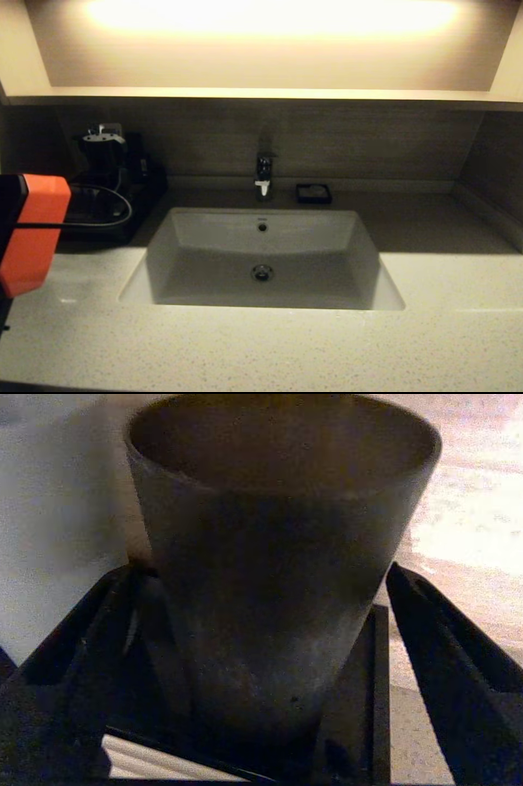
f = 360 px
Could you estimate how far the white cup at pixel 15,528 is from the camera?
Around 0.100 m.
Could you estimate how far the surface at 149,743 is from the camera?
Around 0.141 m.
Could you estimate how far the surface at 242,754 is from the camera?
Around 0.140 m.
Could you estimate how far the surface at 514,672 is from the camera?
Around 0.081 m.
